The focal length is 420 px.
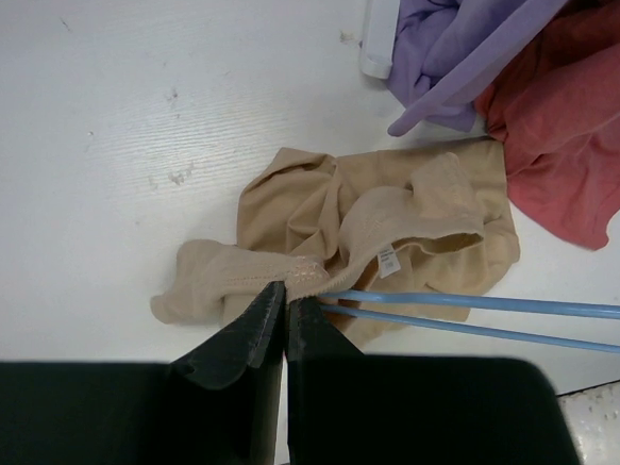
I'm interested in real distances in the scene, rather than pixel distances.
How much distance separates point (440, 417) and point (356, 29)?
489 millimetres

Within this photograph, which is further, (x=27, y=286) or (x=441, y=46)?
(x=27, y=286)

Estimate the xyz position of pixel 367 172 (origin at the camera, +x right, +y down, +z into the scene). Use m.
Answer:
(0.059, -0.061, 0.431)

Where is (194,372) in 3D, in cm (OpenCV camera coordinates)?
(-1.0, 1.2, 3.5)

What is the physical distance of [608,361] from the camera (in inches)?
18.63

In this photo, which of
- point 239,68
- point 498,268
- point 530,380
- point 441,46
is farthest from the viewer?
point 239,68

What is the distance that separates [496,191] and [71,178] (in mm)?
443

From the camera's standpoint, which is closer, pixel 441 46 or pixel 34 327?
pixel 441 46

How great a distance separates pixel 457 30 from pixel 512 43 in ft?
0.34

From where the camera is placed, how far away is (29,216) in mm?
426

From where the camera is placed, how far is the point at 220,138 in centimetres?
44.4

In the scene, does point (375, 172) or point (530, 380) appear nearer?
point (530, 380)

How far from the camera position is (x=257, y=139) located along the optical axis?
44.7cm

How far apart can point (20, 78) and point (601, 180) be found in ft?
2.08

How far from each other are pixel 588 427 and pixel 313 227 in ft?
1.29

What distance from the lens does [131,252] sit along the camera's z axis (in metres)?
0.43

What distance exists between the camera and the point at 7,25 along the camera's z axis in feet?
1.40

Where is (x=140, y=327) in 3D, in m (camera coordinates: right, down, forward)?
(-0.179, 0.100, 0.433)

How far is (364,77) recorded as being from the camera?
0.46 metres

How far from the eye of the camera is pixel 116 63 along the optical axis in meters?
0.44

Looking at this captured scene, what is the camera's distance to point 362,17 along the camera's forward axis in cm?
45.9

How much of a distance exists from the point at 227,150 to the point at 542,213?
354 mm

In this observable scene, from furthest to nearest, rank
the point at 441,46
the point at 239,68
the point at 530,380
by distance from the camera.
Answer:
the point at 239,68 → the point at 441,46 → the point at 530,380
